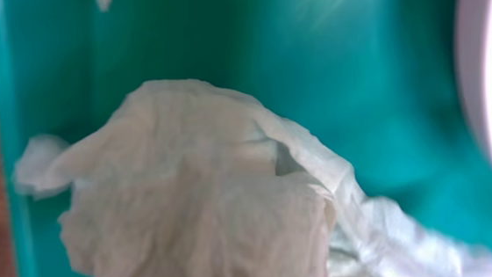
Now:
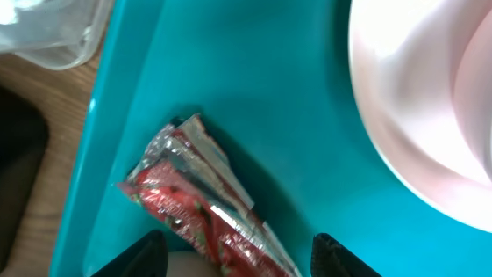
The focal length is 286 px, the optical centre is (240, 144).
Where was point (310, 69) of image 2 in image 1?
[373, 108]
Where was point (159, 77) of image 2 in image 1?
hidden
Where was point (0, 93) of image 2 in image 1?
out of view
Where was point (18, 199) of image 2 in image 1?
out of view
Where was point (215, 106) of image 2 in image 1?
hidden
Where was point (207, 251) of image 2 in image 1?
out of view
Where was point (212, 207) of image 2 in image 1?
out of view
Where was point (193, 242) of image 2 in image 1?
out of view
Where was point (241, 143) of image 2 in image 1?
hidden
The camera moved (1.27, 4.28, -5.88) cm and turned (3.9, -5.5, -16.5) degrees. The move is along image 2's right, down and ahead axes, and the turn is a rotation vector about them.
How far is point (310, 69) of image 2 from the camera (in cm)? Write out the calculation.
In image 1: (373, 108)
Lens distortion: small
With the camera's turn undone = (373, 108) rotated by (-3.9, 5.5, 16.5) degrees = (410, 171)
Parallax in y = 171 - 69 = 102 px
Pixels from centre = 171 - 144 = 27 px
Depth = (focal length * move down - pixels from centre * move ahead) / parallax = (286 * 4.28 - 27 * (-5.88)) / 102 = (1224.08 - (-158.76)) / 102 = 1382.84 / 102 = 13.6 cm
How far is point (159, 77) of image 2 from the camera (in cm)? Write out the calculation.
In image 1: hidden, so can't triangulate
Depth ≈ 15.0 cm
